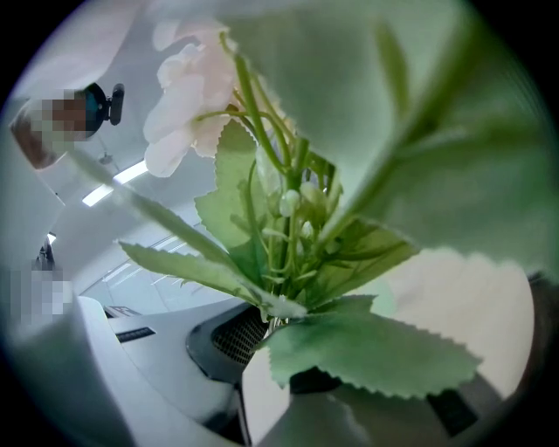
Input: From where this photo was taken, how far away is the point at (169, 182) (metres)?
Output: 2.12 metres
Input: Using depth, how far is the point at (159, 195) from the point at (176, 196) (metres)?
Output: 0.37 metres
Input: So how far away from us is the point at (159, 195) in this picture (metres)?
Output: 2.08 metres
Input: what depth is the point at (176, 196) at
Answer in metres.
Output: 2.27 metres
